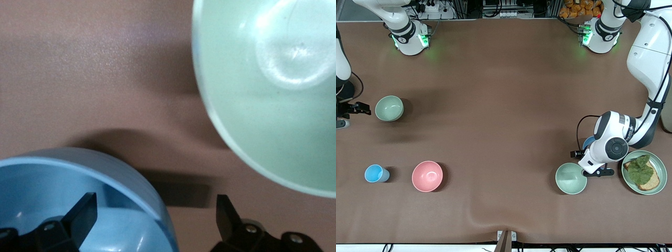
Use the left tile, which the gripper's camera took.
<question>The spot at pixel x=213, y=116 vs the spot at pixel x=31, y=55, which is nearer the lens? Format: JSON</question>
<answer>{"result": "spot at pixel x=213, y=116"}</answer>
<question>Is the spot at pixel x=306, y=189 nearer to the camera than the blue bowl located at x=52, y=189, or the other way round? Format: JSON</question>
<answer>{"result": "spot at pixel x=306, y=189"}</answer>
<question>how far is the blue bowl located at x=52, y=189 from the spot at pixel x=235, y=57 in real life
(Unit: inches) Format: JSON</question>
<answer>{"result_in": 6.1}</answer>
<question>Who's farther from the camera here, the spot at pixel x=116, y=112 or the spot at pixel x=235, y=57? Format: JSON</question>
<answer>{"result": "spot at pixel x=116, y=112"}</answer>
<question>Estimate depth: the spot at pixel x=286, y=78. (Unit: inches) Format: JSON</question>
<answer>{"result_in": 4.9}</answer>
